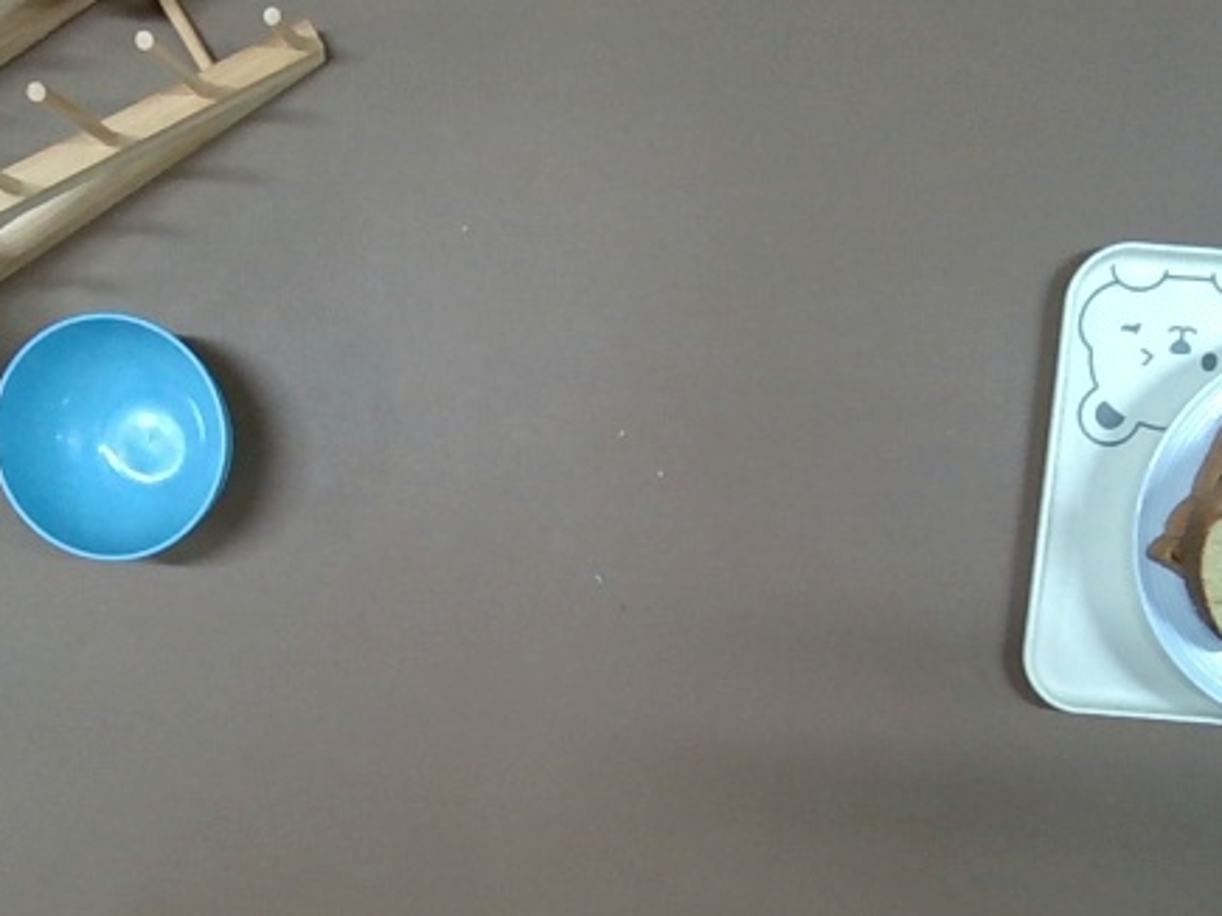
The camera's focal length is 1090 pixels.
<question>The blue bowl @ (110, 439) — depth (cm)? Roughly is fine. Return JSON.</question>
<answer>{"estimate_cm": 63}</answer>
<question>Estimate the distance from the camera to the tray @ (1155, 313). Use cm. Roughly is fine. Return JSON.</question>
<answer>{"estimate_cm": 61}</answer>
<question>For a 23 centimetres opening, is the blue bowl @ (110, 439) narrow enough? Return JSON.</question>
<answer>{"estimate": true}</answer>
